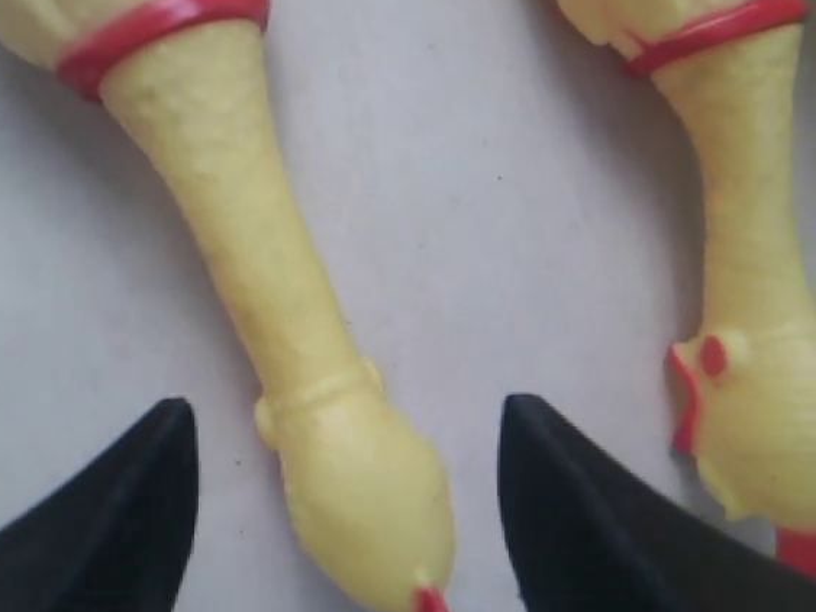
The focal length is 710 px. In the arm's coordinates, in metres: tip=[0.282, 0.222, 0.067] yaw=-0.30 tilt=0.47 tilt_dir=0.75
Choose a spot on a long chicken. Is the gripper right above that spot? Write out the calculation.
Long chicken: at (151, 25)
Spot straight below the gripper: (299, 407)
Error right in the image ≈ -0.034 m
Error up in the image ≈ 0.079 m
Image right, in the arm's axes = (cos(yaw), sin(yaw)) = (cos(-0.30), sin(-0.30)) = (0.955, -0.296)
Image up, in the arm's axes = (-sin(yaw), cos(yaw)) = (0.296, 0.955)
Move = error right × image right + error up × image up = -0.034 × (0.955, -0.296) + 0.079 × (0.296, 0.955) = (-0.009, 0.086) m
Goal = tip + move = (0.282, 0.222) + (-0.009, 0.086) = (0.273, 0.308) m
Distance to move = √((-0.009)² + 0.086²) = 0.086 m
Lined up (within 0.02 m)? 0.086 ≥ 0.02, so no
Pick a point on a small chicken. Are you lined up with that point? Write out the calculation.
Small chicken: at (702, 15)
Spot straight below the gripper: (299, 407)
Error right in the image ≈ 0.108 m
Error up in the image ≈ 0.102 m
Image right, in the arm's axes = (cos(yaw), sin(yaw)) = (cos(-0.30), sin(-0.30)) = (0.955, -0.296)
Image up, in the arm's axes = (-sin(yaw), cos(yaw)) = (0.296, 0.955)
Move = error right × image right + error up × image up = 0.108 × (0.955, -0.296) + 0.102 × (0.296, 0.955) = (0.133, 0.065) m
Goal = tip + move = (0.282, 0.222) + (0.133, 0.065) = (0.415, 0.287) m
Distance to move = √(0.133² + 0.065²) = 0.148 m
Lined up (within 0.02 m)? 0.148 ≥ 0.02, so no
